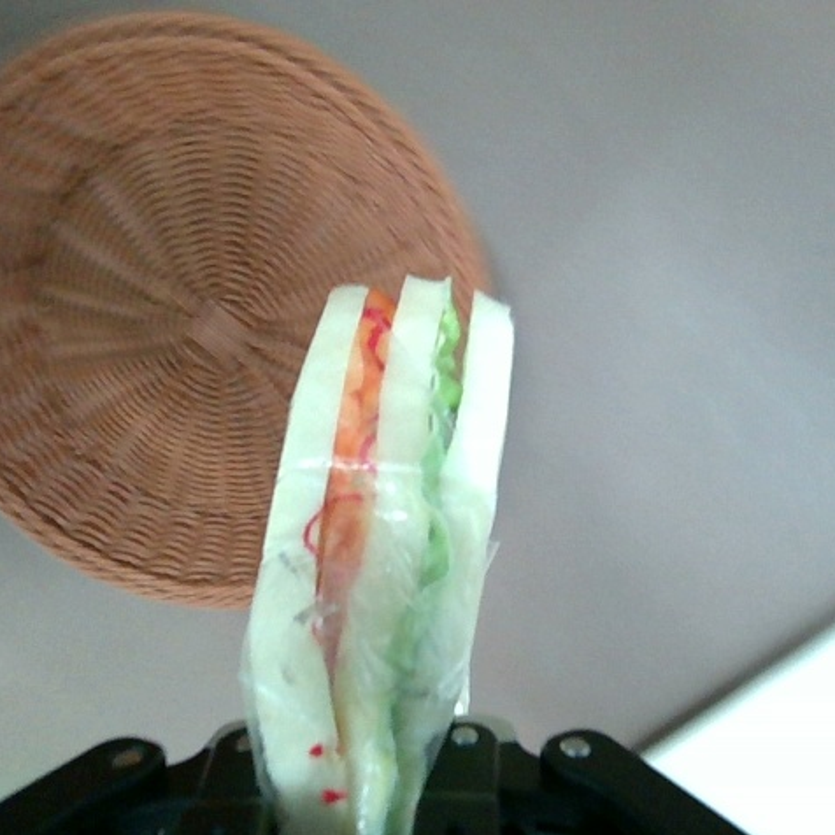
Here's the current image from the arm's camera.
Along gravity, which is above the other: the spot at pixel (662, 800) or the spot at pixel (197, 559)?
spot at pixel (662, 800)
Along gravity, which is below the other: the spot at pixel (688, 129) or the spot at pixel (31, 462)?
spot at pixel (688, 129)
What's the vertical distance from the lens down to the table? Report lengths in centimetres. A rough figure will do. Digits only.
39
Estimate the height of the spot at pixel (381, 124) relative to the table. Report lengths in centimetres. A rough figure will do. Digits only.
4
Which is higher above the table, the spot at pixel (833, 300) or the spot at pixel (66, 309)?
spot at pixel (66, 309)
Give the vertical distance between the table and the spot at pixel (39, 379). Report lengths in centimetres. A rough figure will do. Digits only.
3
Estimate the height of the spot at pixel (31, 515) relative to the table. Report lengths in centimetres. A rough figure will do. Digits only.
6
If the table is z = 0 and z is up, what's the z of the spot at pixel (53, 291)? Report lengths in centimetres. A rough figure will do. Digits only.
2
